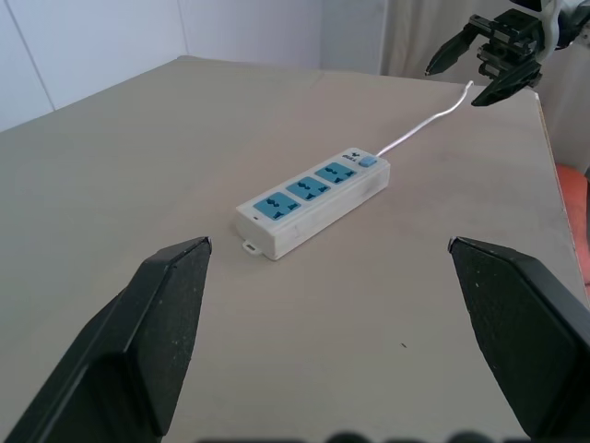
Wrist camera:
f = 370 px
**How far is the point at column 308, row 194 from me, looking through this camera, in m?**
0.348

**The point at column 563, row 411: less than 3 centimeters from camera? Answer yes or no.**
no

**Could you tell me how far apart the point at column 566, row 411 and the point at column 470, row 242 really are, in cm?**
4.1

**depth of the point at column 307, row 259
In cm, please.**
31.2

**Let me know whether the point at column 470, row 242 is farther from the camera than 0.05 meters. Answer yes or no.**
yes

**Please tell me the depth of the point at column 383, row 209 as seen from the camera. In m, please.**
0.368

